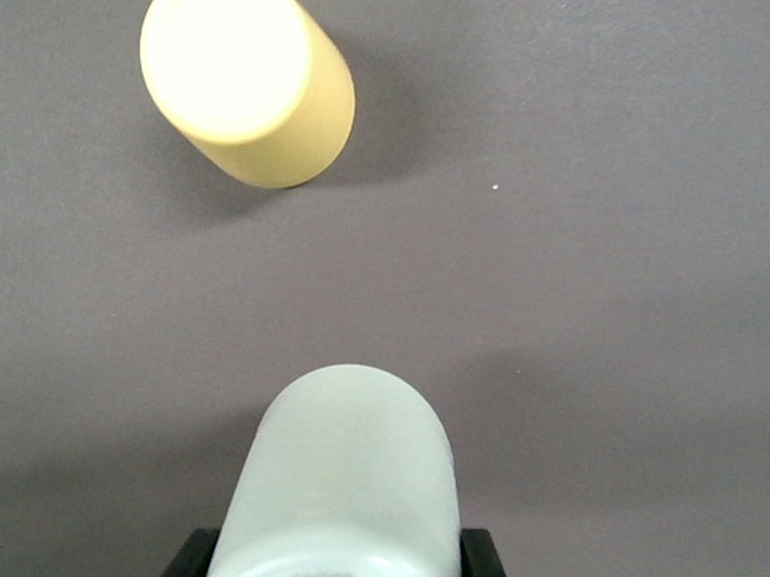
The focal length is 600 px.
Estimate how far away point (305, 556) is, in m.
0.114
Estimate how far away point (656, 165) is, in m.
0.277
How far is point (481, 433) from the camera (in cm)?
30.4
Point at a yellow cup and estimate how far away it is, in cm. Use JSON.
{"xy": [242, 68], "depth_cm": 19.3}
